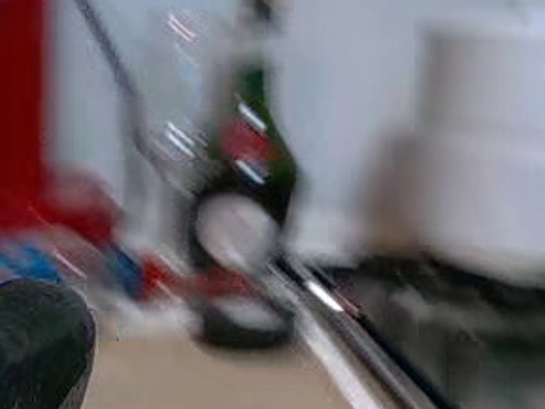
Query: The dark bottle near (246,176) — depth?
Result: 61.6 centimeters
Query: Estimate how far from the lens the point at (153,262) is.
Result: 54.3 centimeters
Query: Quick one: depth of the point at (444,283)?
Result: 60.7 centimeters
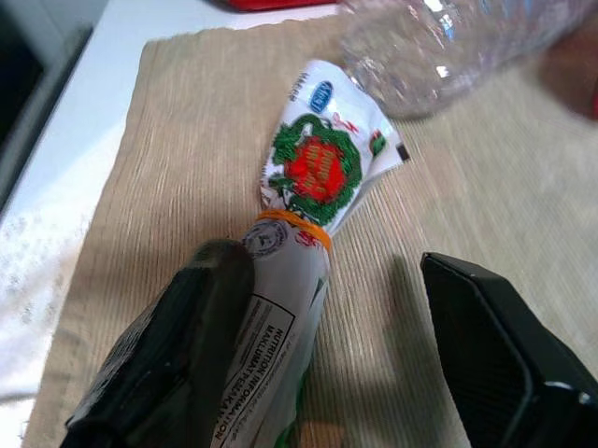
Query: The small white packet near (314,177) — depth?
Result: 12.0 centimeters
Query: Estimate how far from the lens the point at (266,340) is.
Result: 9.3 centimeters
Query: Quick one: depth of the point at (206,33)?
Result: 22.3 centimeters
